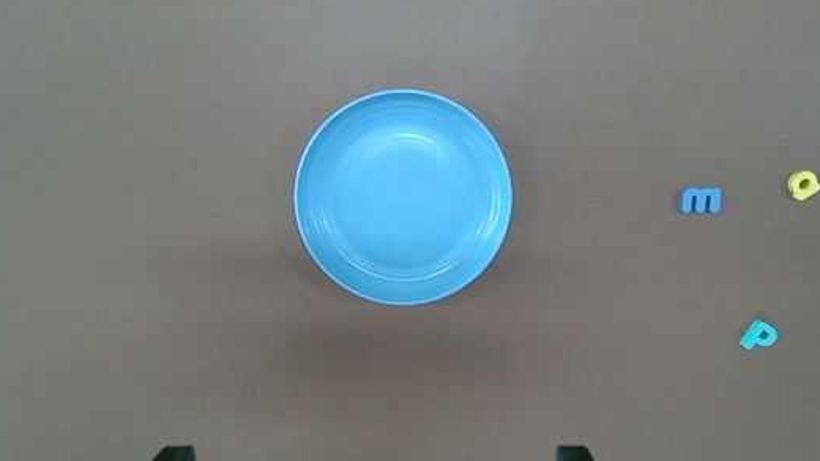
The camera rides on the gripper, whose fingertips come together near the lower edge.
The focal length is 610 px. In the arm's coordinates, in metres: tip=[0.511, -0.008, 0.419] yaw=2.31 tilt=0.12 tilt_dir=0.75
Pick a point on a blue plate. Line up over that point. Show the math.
Blue plate: at (402, 177)
Going straight down, the gripper lands at: (404, 200)
Error right in the image: about -0.001 m
Error up in the image: about 0.021 m
Image right, in the arm's axes = (cos(yaw), sin(yaw)) = (cos(2.31), sin(2.31)) = (-0.674, 0.739)
Image up, in the arm's axes = (-sin(yaw), cos(yaw)) = (-0.739, -0.674)
Move = error right * image right + error up * image up = -0.001 * (-0.674, 0.739) + 0.021 * (-0.739, -0.674) = (-0.015, -0.015) m
Goal = tip + move = (0.511, -0.008) + (-0.015, -0.015) = (0.496, -0.023) m
Distance to move = sqrt((-0.015)^2 + (-0.015)^2) = 0.021 m
Already lined up (within 0.02 m)? 0.021 >= 0.02, so no
